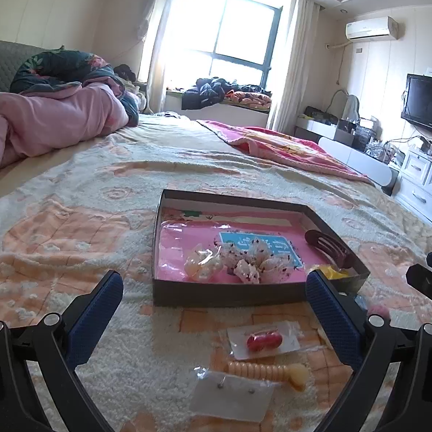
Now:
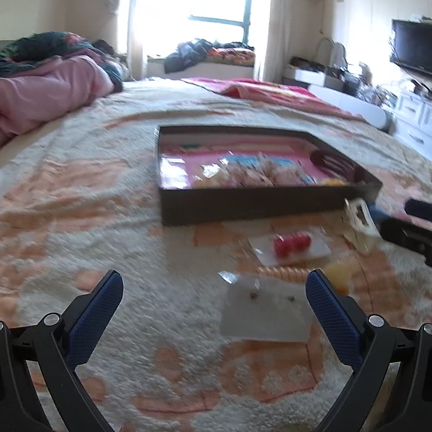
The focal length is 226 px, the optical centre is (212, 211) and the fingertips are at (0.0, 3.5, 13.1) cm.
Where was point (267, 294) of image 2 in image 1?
[231, 387]
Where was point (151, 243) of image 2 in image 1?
[141, 322]
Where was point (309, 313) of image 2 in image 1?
[266, 401]
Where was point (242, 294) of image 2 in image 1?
[210, 385]
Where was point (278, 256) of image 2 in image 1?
[250, 351]
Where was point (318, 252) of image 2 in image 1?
[287, 349]
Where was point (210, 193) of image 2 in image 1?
[198, 286]
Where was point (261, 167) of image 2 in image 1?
[253, 253]
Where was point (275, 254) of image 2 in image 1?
[248, 349]
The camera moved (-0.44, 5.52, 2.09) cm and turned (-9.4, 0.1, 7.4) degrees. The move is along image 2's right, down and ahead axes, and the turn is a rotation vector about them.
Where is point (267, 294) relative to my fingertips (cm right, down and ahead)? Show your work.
Same point in image 1: (231, 387)
Lens distortion: too large to triangulate
Estimated depth ≈ 13.0 cm
Right of the camera ≈ 3.4 cm
Down from the camera ≈ 5.1 cm
From the fingertips = (right, down, depth) - fingertips = (3.4, 5.1, 13.0) - (0.0, 3.5, 13.1) = (3.4, 1.6, -0.1) cm
Between the fingers? maybe
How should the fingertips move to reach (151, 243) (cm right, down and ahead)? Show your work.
Same point in image 1: (141, 322)
Lens distortion: too large to triangulate
Estimated depth ≈ 18.8 cm
Right of the camera ≈ -5.2 cm
Down from the camera ≈ 2.8 cm
From the fingertips = (right, down, depth) - fingertips = (-5.2, 2.8, 18.8) - (0.0, 3.5, 13.1) = (-5.2, -0.7, 5.7) cm
Between the fingers? no
